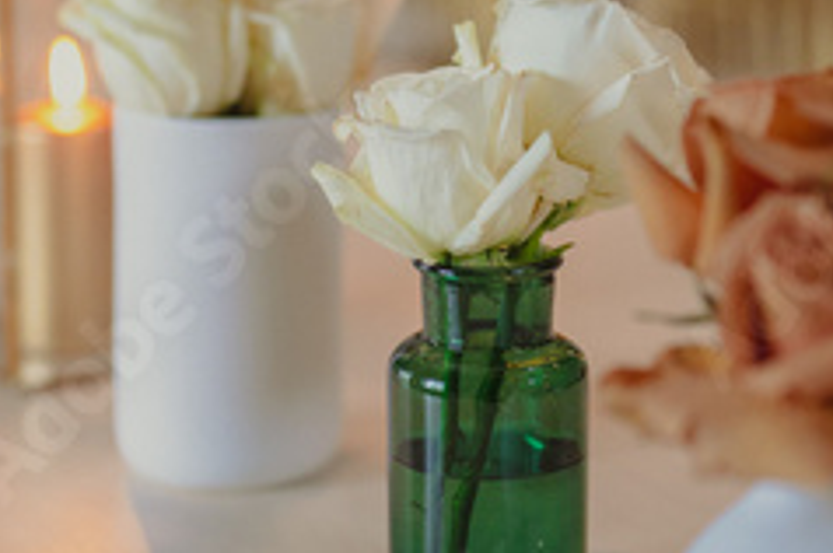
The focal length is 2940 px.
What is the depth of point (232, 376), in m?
0.902
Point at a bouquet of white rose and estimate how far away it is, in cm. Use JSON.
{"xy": [498, 299], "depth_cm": 78.4}
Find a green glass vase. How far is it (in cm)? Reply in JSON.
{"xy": [488, 463], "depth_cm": 78.6}
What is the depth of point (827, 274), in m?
0.655
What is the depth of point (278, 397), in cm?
90.8
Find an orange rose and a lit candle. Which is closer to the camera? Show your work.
Orange rose: pixel (806, 292), depth ≈ 65.3 cm
Lit candle: pixel (61, 225), depth ≈ 101.0 cm
Compare the depths: 65.3 < 101.0
Answer: orange rose
